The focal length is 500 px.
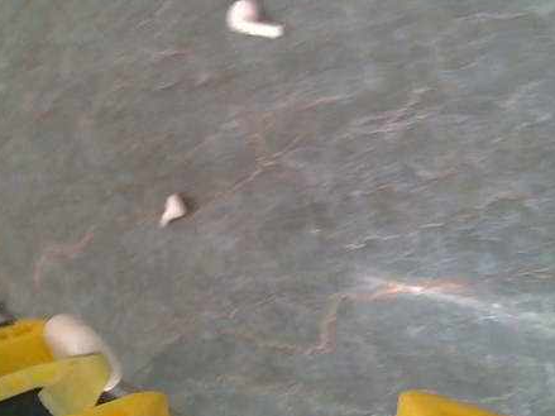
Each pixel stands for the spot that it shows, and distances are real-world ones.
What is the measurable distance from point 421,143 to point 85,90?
282 mm

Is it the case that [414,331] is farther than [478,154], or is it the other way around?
[414,331]

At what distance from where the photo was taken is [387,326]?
0.28m

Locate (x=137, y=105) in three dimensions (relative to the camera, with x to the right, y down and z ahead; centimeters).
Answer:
(-10.2, -7.4, 36.3)

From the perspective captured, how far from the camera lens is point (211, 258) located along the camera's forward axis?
0.36 meters

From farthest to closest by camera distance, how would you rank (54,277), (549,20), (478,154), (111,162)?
(54,277)
(111,162)
(478,154)
(549,20)

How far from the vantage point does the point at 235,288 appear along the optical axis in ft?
1.15

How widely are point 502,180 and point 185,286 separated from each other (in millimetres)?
251

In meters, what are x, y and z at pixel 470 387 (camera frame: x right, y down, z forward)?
(0.102, 0.095, 0.255)

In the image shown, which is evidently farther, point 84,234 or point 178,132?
point 84,234

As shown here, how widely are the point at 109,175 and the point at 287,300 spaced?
0.19 metres

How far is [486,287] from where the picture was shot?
236 mm

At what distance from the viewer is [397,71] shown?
23.6 cm

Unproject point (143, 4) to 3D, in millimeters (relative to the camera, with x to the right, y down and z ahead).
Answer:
(-89, -134, 331)

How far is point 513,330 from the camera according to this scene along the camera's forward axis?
0.23m

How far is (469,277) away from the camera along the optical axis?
240mm

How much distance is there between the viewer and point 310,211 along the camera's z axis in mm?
290

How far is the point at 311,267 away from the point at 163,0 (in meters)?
0.19

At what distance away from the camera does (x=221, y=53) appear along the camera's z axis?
300 millimetres

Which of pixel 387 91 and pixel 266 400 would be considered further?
pixel 266 400

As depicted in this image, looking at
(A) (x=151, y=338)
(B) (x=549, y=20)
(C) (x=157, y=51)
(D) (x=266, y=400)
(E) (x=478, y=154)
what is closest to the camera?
(B) (x=549, y=20)

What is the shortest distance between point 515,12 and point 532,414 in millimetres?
187

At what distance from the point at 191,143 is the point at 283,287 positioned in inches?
4.55
